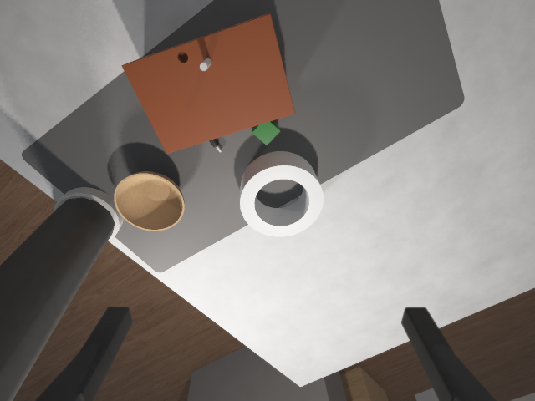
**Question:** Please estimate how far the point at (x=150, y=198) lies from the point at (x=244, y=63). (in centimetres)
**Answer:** 25 cm.

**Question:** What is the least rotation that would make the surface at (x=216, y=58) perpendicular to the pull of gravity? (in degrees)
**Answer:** 0 degrees.

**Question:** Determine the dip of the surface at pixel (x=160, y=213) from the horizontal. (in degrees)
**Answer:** 49 degrees.

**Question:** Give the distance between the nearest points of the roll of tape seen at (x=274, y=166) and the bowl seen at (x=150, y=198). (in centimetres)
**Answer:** 8 cm.

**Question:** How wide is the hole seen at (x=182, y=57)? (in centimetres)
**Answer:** 1 cm.

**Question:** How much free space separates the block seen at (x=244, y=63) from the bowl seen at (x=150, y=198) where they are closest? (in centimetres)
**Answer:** 5 cm.

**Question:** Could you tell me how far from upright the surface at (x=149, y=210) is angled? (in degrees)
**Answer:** 44 degrees.

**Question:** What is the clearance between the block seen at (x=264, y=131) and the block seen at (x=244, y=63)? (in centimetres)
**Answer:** 1 cm.

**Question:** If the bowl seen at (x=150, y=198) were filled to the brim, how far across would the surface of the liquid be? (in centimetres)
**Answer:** 9 cm.

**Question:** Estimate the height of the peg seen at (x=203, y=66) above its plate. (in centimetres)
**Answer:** 3 cm.

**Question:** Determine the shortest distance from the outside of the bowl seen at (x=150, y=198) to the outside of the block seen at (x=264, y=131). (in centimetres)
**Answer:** 12 cm.

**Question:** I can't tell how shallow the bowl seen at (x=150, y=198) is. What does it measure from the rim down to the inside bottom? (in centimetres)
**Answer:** 4 cm.

